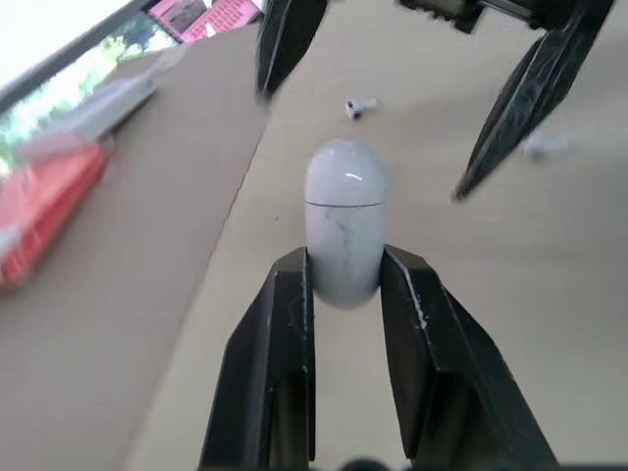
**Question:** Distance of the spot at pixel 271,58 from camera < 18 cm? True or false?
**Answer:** true

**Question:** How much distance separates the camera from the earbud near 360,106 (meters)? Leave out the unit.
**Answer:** 0.349

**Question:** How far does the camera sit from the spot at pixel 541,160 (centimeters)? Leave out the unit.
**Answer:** 24.2

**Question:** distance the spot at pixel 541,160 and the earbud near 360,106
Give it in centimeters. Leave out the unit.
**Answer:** 16.3

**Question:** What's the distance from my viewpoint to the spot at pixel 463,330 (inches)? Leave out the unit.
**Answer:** 2.6

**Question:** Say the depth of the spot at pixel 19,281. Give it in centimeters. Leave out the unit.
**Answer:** 31.0

